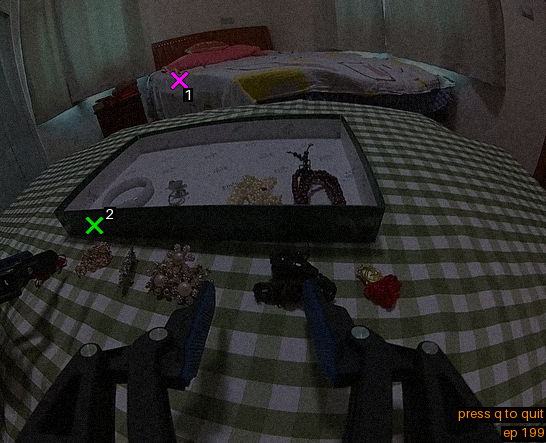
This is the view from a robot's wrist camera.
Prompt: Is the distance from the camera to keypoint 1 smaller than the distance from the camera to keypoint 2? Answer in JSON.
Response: {"estimate": false}

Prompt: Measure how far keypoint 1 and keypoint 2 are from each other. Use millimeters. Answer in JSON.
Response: {"estimate_mm": 1106}

